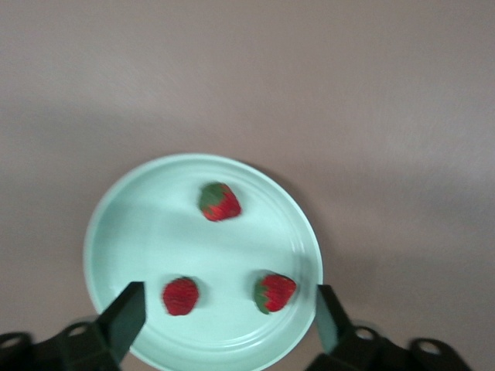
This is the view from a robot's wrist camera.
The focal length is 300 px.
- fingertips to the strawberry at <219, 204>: 8.4cm
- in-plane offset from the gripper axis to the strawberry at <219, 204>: 1.3cm to the left and 4.4cm up
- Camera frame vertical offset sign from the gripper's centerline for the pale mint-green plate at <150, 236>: up
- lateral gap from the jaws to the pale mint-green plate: 7.9cm to the left
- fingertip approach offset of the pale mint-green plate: 10.5cm
